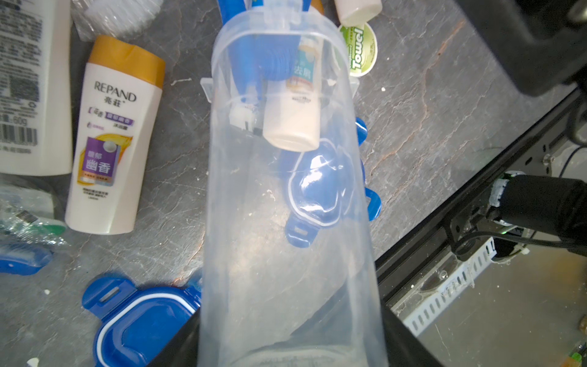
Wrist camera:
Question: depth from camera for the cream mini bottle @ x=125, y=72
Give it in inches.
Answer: Looks like 5.0 in.

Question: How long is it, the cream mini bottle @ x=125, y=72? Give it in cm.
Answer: close to 11.7 cm

